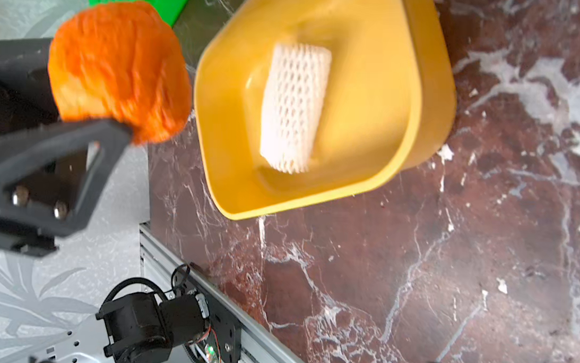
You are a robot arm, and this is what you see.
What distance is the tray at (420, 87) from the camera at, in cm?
19 cm
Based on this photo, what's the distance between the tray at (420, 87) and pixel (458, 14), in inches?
3 in
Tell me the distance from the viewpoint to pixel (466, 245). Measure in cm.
25 cm
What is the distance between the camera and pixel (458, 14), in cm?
24 cm
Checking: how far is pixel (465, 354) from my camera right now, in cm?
26 cm
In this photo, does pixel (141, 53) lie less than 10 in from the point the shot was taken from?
yes
